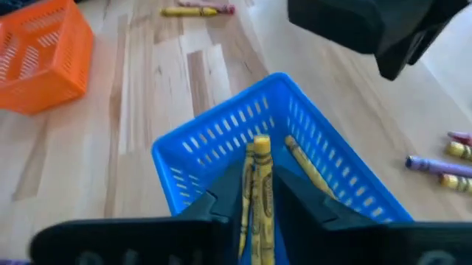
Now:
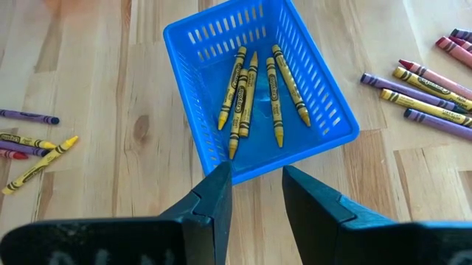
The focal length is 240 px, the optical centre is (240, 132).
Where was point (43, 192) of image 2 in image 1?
out of view
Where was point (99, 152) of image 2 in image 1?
out of view
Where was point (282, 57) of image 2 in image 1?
[299, 149]
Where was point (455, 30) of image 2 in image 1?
out of view
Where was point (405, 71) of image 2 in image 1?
[464, 147]
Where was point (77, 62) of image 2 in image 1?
[60, 182]
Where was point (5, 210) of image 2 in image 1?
out of view
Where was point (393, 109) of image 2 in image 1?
[466, 200]
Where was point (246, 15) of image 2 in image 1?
[249, 110]
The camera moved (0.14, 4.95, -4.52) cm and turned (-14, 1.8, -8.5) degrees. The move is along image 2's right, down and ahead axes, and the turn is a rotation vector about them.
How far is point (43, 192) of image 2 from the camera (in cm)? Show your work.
Same point in image 1: out of view, so can't triangulate
Depth by eye ~ 24.9 cm
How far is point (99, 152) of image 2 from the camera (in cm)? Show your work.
Same point in image 1: out of view, so can't triangulate
Depth by eye ~ 25.3 cm
